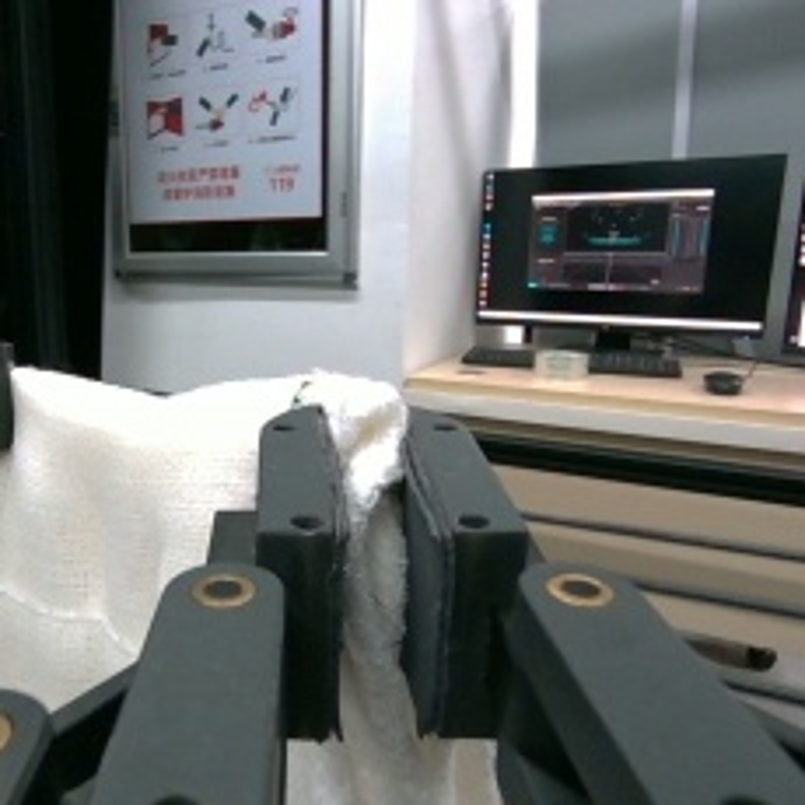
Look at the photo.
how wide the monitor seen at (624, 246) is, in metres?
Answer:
I'd put it at 0.368 metres.
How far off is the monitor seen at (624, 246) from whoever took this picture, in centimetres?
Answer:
About 165.4 centimetres.
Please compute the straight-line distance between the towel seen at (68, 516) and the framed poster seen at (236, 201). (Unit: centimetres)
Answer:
approx 156.0 centimetres
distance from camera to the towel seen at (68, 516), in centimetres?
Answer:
Estimated at 15.8 centimetres.
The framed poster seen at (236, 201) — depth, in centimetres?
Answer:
163.7 centimetres or so.
